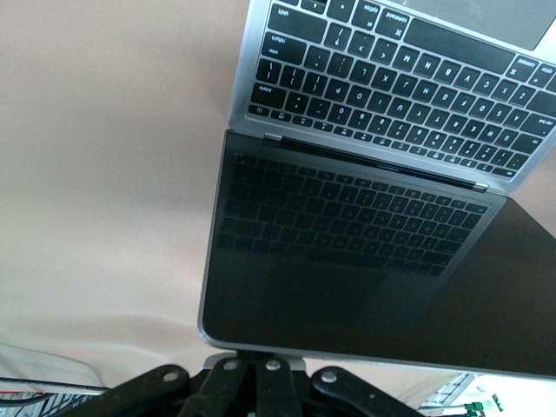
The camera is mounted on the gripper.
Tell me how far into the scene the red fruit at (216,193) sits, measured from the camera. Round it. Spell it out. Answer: Can't see any red fruit
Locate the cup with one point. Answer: Can't see any cup
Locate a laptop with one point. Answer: (365,235)
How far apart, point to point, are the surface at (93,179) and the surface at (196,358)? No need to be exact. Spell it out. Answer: Three hundred twenty-five millimetres
